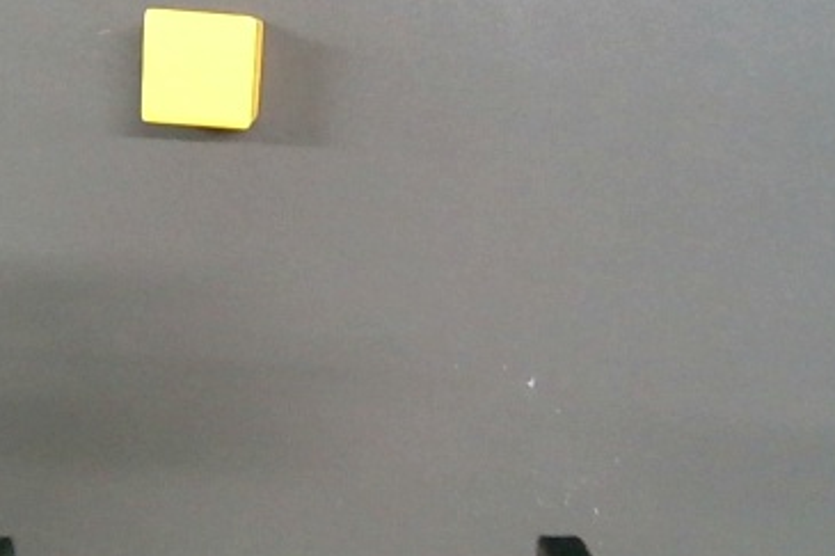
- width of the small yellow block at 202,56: 5.2 cm
